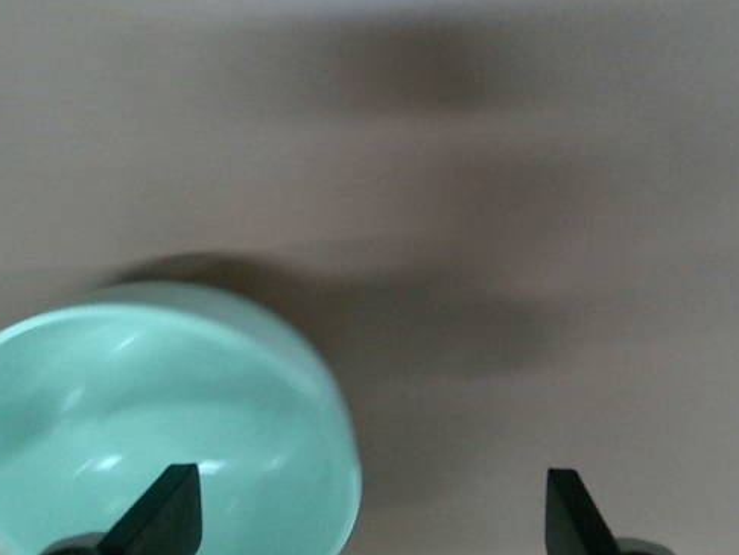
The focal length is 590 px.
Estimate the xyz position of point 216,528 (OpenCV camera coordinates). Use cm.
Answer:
(-6.2, 10.2, 24.5)

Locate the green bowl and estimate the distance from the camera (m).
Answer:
[139, 440], 0.245 m

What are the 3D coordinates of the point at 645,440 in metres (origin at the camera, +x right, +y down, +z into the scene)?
(0.124, 0.073, 0.255)

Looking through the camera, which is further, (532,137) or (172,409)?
(172,409)

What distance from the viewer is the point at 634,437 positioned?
10.00 inches

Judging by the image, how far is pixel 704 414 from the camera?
247 millimetres

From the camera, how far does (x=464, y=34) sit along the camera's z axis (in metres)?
0.186

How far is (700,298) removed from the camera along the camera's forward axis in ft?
0.730

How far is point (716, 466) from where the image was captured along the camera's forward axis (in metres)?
0.259

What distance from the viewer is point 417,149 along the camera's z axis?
203 millimetres

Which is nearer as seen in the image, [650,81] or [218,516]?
[650,81]

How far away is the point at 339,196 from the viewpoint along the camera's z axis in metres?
0.212

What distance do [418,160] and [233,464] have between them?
147mm

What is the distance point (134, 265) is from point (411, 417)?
127 mm

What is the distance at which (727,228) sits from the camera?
209 mm

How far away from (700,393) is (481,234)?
123 millimetres

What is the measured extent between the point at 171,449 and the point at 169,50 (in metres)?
0.154

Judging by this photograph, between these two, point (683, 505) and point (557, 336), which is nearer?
point (557, 336)
